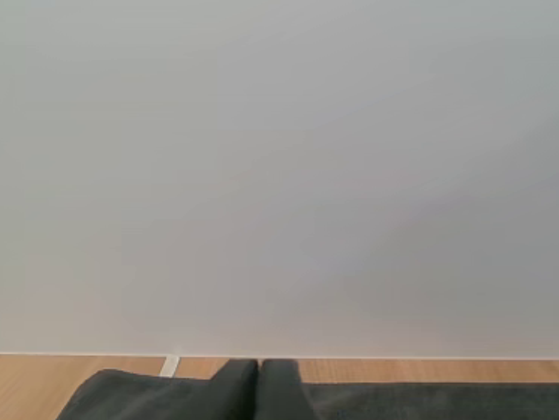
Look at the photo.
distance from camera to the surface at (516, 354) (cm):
50
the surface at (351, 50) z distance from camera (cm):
43
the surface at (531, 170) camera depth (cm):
45
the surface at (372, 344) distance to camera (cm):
51
